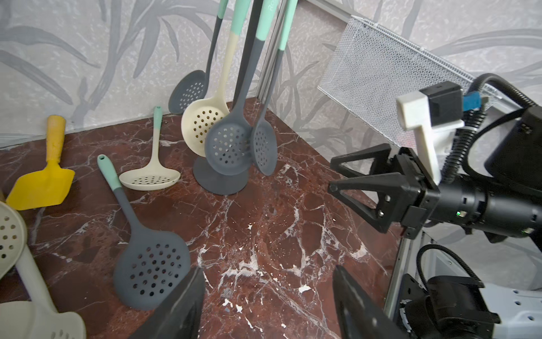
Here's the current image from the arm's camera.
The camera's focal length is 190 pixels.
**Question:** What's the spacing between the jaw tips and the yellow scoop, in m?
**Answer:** 0.436 m

